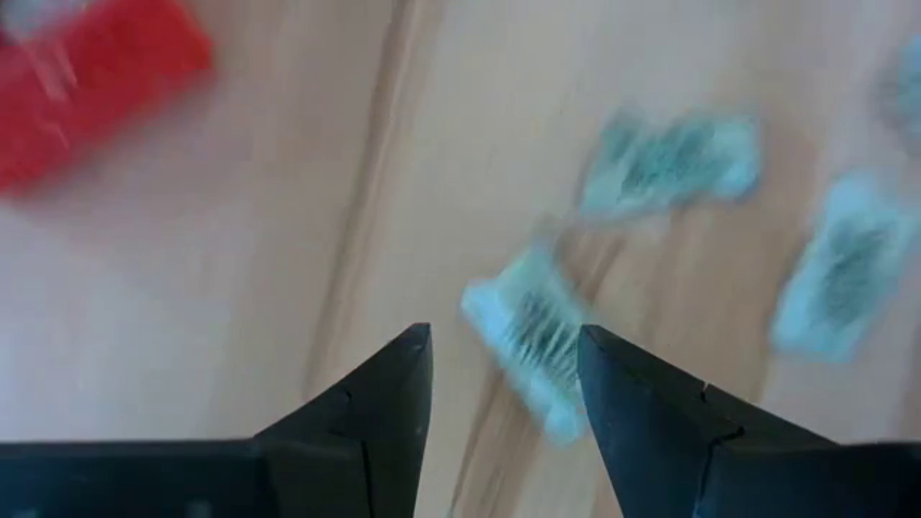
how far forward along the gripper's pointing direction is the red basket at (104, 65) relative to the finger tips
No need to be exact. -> approximately 2 in
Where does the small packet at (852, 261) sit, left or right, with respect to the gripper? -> right
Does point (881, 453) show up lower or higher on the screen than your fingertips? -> lower
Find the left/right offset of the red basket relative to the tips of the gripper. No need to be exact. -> 5 in left
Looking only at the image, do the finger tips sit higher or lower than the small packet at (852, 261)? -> lower
